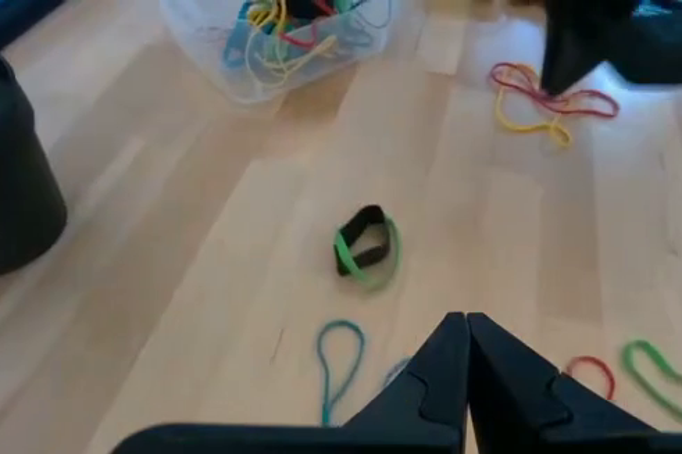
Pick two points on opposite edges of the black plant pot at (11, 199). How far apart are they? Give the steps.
Actual size ≈ 11.4 cm
Edges: (13, 75), (13, 270)
Apparent size = 270 − 75 = 195 px
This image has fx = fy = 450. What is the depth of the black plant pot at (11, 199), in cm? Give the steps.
Distance = focal length × actual size / apparent size = 450 × 11.4 / 195 = 26.3 cm
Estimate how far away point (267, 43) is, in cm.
36.0
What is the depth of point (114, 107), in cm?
36.3
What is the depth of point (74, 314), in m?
0.266
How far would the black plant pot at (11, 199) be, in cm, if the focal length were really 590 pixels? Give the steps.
Distance = focal length × actual size / apparent size = 590 × 11.4 / 195 = 34.5 cm
